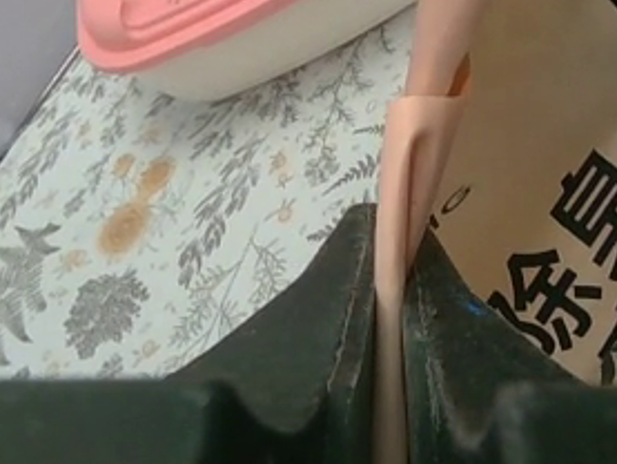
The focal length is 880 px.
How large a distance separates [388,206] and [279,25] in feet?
1.401

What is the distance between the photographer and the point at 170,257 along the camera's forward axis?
1.800 ft

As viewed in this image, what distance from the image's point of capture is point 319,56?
562 mm

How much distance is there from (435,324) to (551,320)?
0.090 meters

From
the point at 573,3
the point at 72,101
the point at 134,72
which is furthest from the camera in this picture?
the point at 72,101

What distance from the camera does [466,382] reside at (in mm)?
77

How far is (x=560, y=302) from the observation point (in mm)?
177

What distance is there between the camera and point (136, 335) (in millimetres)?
529

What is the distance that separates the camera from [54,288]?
0.592m

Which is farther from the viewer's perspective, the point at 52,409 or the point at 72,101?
the point at 72,101

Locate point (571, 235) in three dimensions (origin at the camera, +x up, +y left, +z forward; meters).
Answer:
(-0.001, -0.054, 0.177)

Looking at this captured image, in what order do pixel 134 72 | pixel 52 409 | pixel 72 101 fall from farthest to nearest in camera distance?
pixel 72 101, pixel 134 72, pixel 52 409

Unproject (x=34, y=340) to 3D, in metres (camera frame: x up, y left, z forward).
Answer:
(-0.065, 0.169, 0.574)

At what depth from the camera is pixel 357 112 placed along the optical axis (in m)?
0.528

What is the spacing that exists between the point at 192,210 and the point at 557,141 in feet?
1.328

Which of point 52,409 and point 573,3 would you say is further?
point 573,3

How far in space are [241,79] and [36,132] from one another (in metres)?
0.219

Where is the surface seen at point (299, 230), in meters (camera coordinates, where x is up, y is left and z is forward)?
(0.001, 0.004, 0.503)

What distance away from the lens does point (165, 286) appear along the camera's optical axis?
21.18 inches

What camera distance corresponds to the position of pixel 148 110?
0.643m

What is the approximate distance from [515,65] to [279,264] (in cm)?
34.2

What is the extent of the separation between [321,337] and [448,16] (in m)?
0.045
